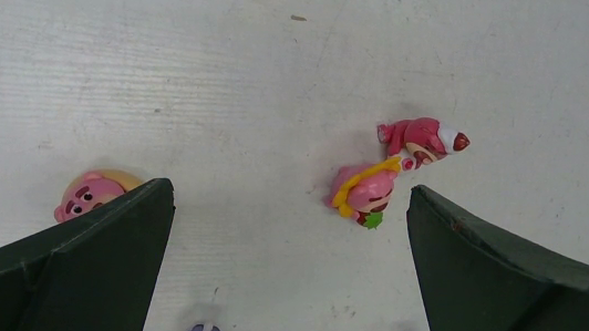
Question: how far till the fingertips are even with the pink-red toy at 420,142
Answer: About 11.9 cm, forward only.

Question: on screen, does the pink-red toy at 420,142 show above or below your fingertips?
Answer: The pink-red toy at 420,142 appears above the fingertips in the picture.

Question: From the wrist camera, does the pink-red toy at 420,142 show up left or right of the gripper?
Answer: I'm going with right.

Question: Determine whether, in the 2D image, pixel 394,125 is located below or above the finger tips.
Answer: Pixel 394,125 appears above the finger tips in the 2D image.

